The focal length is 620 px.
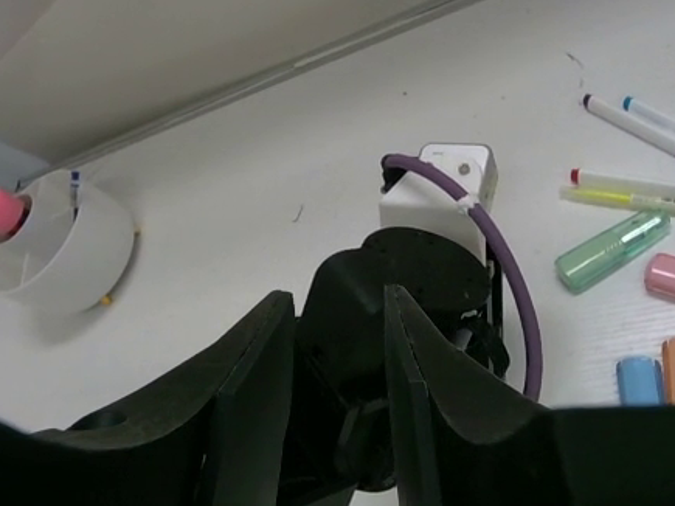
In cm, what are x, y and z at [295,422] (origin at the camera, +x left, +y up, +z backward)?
(1.7, -6.9, -25.6)

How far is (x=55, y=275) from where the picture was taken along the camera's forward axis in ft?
2.060

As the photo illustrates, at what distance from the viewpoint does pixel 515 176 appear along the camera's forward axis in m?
0.505

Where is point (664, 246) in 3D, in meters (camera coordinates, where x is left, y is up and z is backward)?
(-0.230, 0.005, -0.420)

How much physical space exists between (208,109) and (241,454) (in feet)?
2.419

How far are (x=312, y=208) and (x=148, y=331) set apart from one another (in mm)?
217

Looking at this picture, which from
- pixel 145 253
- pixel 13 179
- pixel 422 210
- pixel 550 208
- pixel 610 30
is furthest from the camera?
pixel 13 179

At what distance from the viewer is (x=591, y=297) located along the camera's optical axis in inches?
16.98

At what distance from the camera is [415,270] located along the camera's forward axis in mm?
246

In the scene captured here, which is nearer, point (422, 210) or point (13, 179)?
point (422, 210)

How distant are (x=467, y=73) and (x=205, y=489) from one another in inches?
22.40

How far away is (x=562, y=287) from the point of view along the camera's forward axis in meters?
0.446

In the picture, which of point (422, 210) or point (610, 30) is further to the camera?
point (610, 30)

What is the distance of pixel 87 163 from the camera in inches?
34.08

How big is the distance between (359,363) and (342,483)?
51mm

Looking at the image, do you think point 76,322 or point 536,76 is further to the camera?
point 76,322

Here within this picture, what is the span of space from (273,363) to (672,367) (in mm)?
346

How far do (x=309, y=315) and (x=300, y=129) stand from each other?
1.438 ft

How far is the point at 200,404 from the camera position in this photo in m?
0.081

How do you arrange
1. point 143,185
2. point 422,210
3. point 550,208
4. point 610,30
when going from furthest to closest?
point 143,185 → point 610,30 → point 550,208 → point 422,210

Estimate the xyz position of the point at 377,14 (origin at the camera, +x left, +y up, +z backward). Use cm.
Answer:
(-4.7, 27.4, -69.1)

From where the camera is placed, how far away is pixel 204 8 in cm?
68.1

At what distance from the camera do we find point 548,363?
0.428 m
